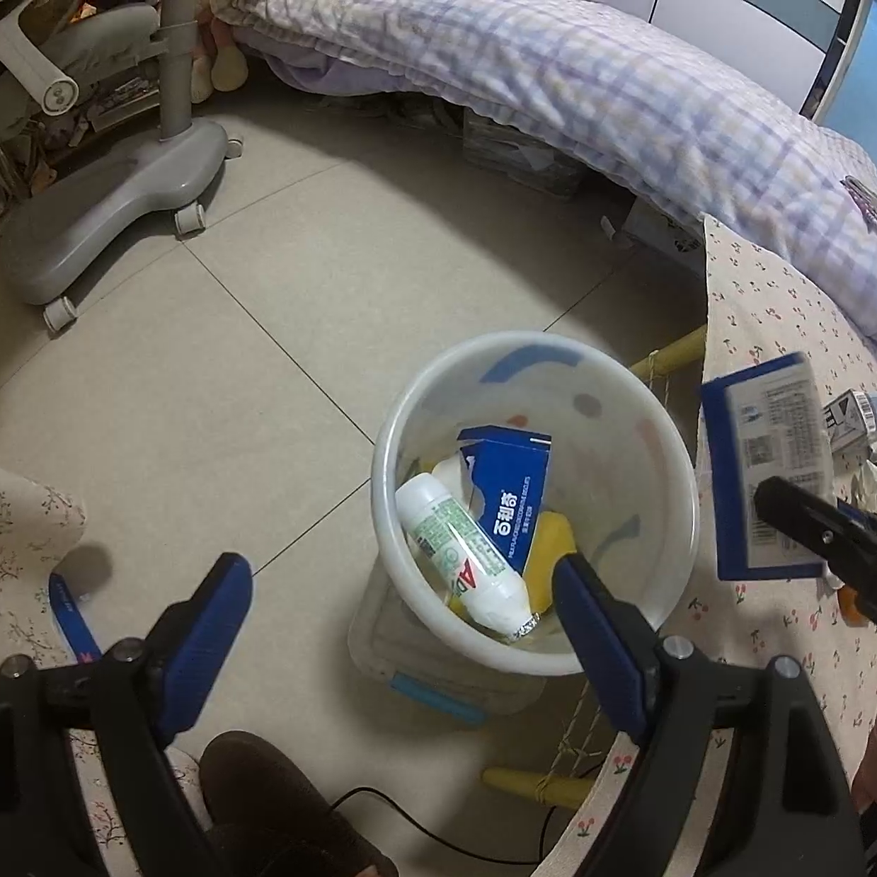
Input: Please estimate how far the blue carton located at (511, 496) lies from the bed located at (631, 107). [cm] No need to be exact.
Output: 53 centimeters
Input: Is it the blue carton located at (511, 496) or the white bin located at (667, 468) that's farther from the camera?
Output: the blue carton
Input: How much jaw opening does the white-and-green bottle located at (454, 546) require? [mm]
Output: 36 millimeters
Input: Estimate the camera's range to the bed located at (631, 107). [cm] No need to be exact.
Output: 37 centimeters
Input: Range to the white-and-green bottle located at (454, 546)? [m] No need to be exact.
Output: 0.24 meters
